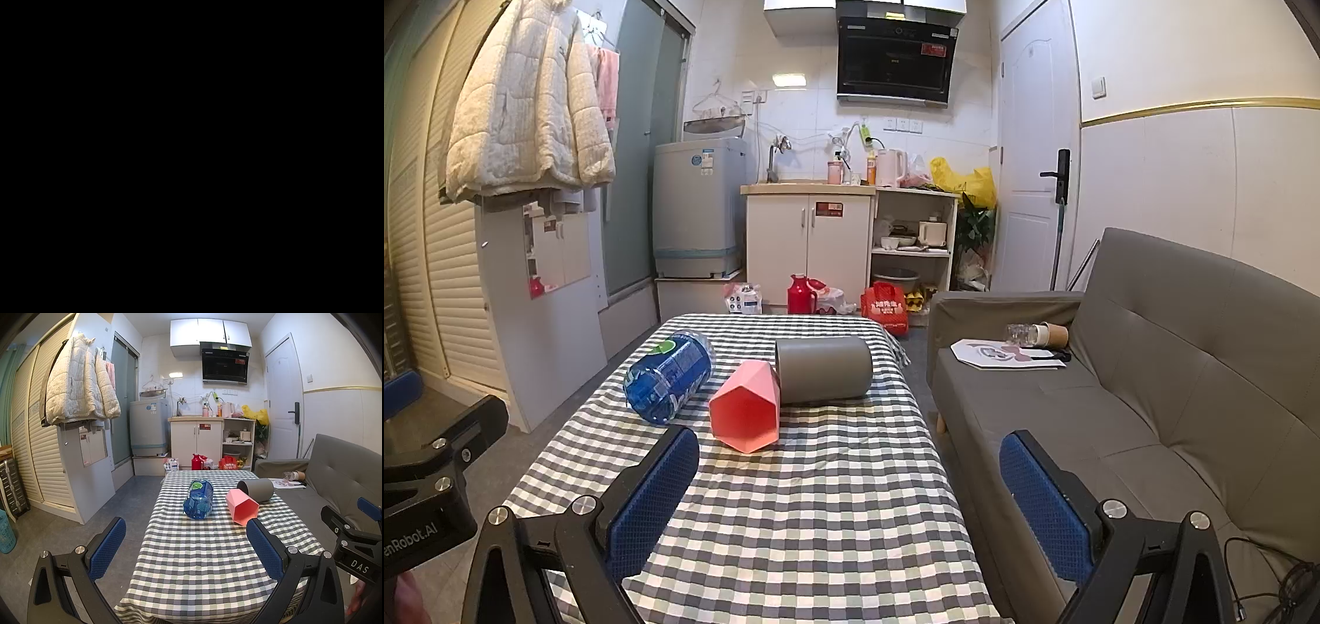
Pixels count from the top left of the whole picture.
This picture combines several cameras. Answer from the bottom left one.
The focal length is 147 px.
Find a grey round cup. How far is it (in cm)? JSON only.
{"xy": [257, 489], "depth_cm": 36.4}
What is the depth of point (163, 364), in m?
1.920
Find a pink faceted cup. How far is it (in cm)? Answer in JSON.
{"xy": [241, 507], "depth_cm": 30.0}
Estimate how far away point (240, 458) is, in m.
2.133
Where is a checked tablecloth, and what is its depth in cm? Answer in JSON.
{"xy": [202, 563], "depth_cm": 22.1}
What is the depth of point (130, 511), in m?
1.228
